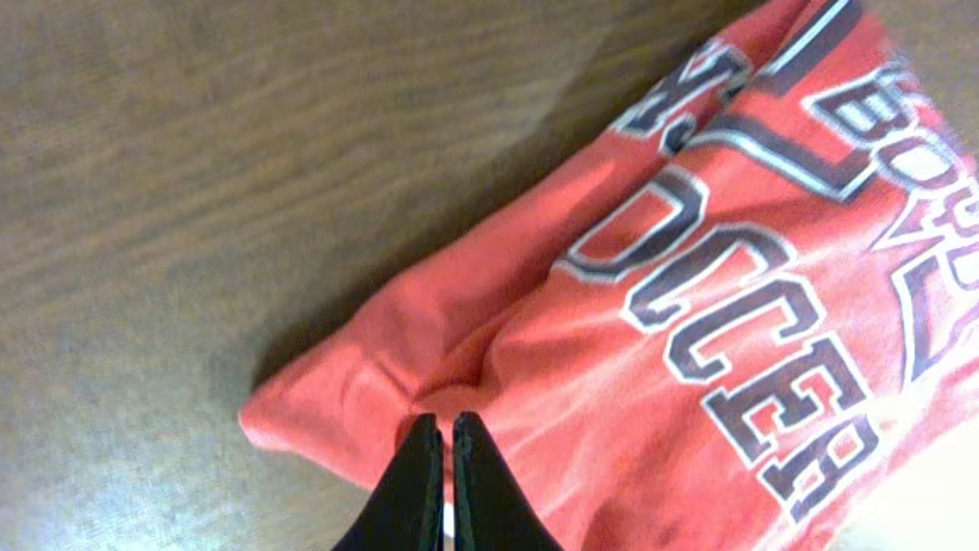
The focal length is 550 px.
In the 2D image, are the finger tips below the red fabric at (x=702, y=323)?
Yes
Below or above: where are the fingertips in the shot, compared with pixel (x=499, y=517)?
Above
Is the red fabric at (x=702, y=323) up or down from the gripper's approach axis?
Down
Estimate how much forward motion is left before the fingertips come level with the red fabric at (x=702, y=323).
7.6 cm
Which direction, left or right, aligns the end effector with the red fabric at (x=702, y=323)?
Right
